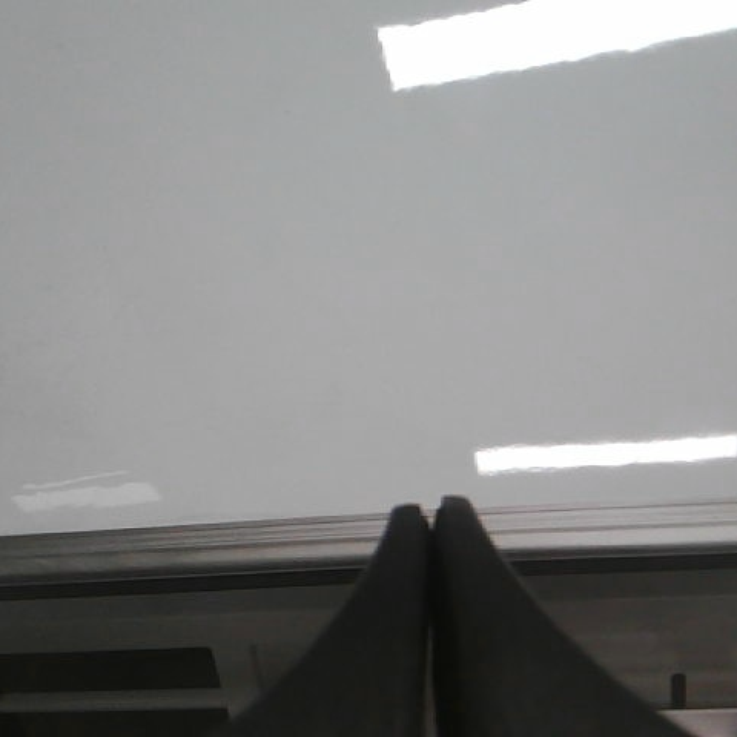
- What's the spacing between the jaw tips and the bare board near (398, 277)? Use inches. Tell me briefly.
- The fingertips are 8.9 inches from the bare board near (398, 277).
